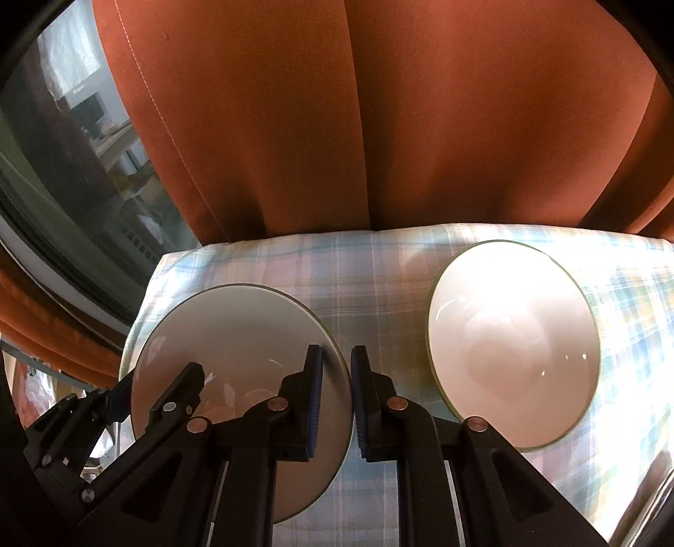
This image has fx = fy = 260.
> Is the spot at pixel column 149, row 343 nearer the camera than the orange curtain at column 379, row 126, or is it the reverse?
spot at pixel column 149, row 343
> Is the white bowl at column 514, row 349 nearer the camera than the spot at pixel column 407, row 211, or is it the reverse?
white bowl at column 514, row 349
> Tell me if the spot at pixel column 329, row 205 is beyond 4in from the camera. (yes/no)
Yes.
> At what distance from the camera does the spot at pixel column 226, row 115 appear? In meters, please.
0.138
